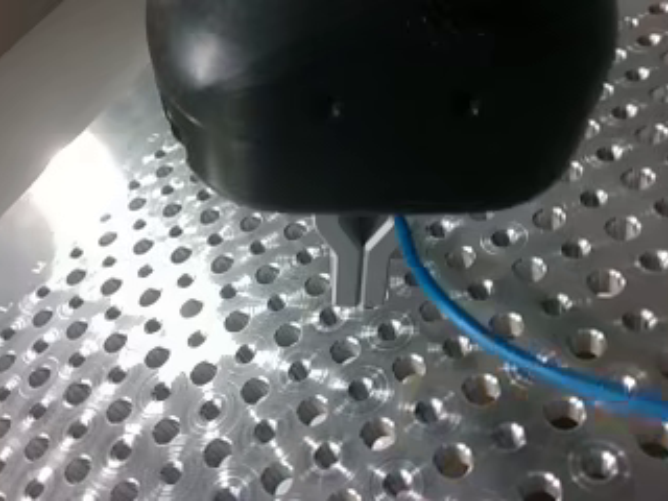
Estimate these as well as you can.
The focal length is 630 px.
viewer distance to the spot at pixel (621, 284)	6.7 inches
the spot at pixel (21, 249) depth	10.4 inches
farthest of the spot at pixel (151, 163) and the spot at pixel (49, 117)	The spot at pixel (49, 117)
the spot at pixel (17, 399) camera depth	8.2 inches
the spot at pixel (55, 295) camera depth	9.4 inches
lens-to-spot at pixel (454, 249) distance	7.6 inches
3D dist the spot at pixel (21, 249) to the spot at pixel (454, 249)	7.2 inches
